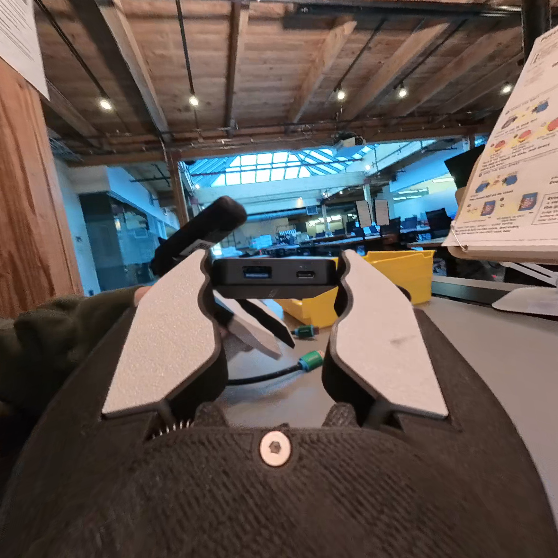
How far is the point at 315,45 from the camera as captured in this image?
336.2cm

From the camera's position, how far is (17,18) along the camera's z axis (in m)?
0.74

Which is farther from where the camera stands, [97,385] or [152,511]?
[97,385]

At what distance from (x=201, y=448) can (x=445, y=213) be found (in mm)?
4791

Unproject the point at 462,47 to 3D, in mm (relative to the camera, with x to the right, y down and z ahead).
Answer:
(2822, -3592, 3870)

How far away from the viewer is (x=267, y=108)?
4.76 meters

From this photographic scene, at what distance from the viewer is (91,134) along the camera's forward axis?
4.28 meters

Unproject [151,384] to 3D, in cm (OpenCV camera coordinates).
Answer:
(-3.2, 2.6, 6.6)

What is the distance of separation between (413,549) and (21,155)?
104.8cm

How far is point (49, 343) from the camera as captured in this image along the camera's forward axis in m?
0.28

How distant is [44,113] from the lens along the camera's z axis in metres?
3.69

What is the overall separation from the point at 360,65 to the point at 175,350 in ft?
17.56

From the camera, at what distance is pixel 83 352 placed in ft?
0.94

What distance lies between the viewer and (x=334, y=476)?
48 mm

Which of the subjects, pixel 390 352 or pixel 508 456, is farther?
pixel 390 352

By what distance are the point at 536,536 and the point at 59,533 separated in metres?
0.08

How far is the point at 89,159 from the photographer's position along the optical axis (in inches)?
182.20

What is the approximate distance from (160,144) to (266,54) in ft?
8.51

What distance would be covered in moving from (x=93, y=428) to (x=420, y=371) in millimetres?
80

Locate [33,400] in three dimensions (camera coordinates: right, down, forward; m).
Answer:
(-0.256, 0.125, 0.272)

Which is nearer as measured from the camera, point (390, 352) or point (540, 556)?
point (540, 556)
